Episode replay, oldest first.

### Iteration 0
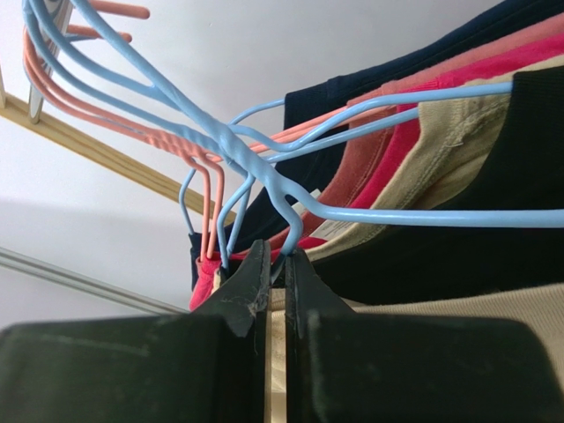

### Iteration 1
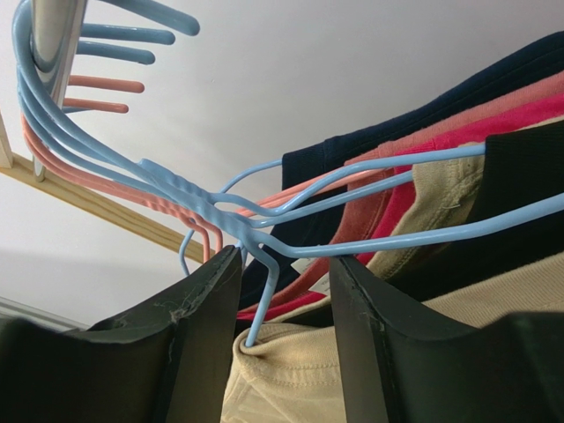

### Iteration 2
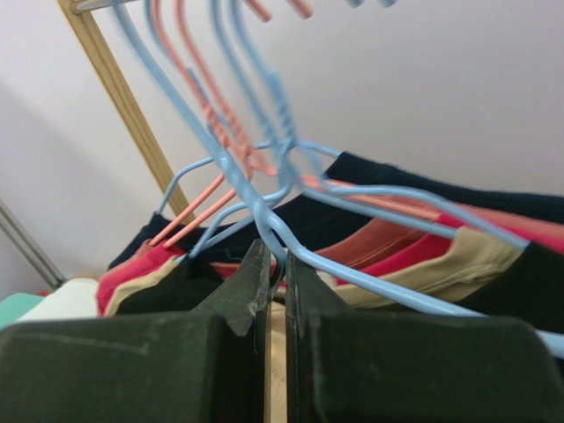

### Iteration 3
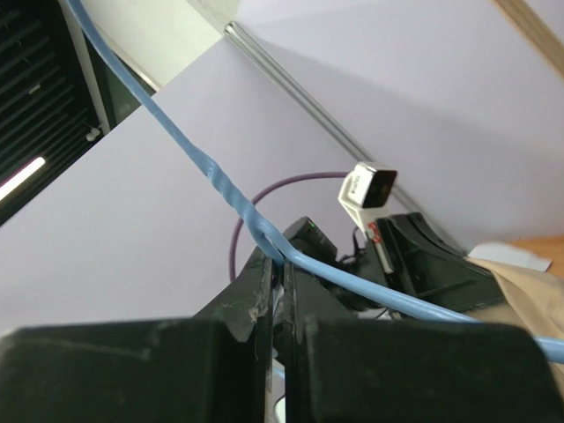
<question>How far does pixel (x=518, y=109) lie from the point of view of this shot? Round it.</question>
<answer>I'd estimate 73cm.</answer>
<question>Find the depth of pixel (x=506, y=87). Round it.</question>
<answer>Roughly 71cm from the viewpoint.</answer>
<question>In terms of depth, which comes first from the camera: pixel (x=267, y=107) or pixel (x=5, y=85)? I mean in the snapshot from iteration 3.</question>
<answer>It looks like pixel (x=267, y=107) is nearer.</answer>
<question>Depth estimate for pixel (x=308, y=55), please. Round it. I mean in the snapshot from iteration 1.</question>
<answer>43cm, roughly.</answer>
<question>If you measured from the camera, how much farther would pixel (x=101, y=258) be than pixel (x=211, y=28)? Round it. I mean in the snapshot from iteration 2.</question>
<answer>43cm.</answer>
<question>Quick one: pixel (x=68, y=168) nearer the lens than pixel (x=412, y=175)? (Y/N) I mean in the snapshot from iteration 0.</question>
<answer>N</answer>
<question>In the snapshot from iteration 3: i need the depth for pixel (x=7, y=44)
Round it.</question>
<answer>Roughly 212cm.</answer>
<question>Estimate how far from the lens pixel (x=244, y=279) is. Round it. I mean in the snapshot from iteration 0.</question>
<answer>It's roughly 10cm from the lens.</answer>
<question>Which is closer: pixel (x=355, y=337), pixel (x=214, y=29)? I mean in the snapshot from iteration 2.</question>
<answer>It's pixel (x=355, y=337).</answer>
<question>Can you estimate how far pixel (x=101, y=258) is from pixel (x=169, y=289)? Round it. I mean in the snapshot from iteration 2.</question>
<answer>Estimated: 74cm.</answer>
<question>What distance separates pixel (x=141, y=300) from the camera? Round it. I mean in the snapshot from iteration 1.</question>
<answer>Roughly 86cm from the viewpoint.</answer>
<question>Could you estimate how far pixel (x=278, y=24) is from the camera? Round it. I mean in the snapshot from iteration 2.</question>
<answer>Roughly 46cm from the viewpoint.</answer>
